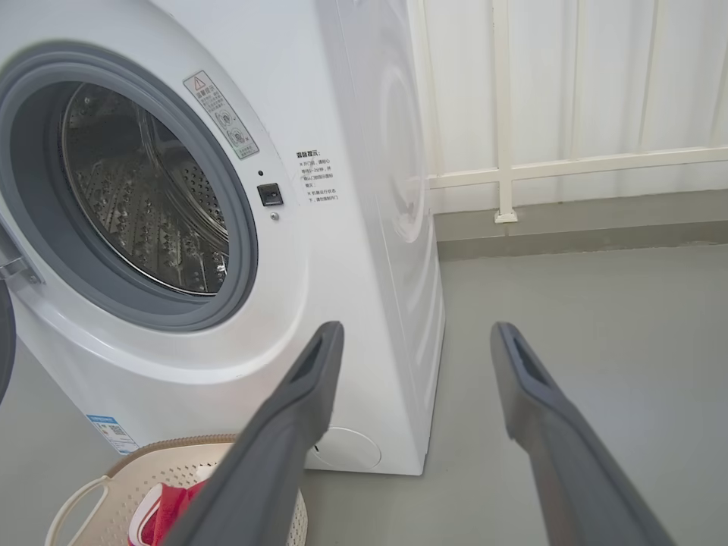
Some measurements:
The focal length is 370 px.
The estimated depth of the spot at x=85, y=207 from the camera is 0.54 meters.
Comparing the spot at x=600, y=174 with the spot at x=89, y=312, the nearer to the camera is the spot at x=89, y=312.
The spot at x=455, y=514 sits 0.48 meters from the camera.
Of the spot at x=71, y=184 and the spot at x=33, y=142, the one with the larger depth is the spot at x=71, y=184.
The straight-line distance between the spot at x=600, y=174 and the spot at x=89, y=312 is 1.21 meters.
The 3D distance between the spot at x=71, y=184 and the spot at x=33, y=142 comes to 0.08 meters.
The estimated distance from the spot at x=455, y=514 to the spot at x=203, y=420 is 0.38 meters.
